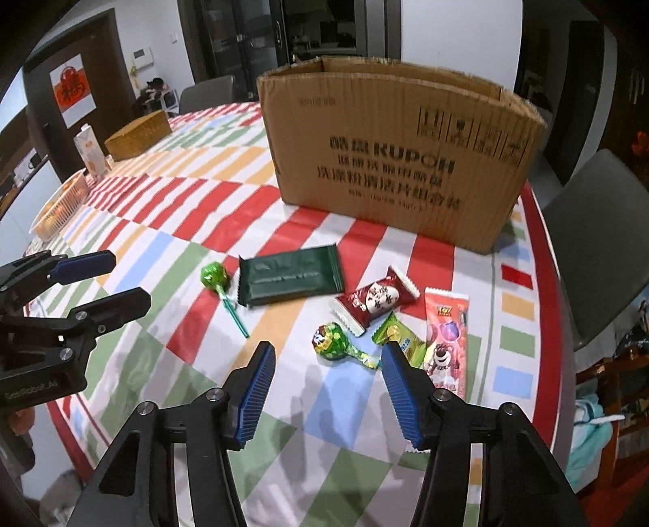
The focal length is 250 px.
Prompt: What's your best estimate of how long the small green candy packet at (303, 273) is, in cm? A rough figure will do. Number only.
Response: 9

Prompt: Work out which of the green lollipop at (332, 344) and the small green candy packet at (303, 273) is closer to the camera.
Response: green lollipop

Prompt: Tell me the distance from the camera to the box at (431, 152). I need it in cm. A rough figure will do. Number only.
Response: 16

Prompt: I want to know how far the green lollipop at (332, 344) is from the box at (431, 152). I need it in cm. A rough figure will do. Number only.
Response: 15

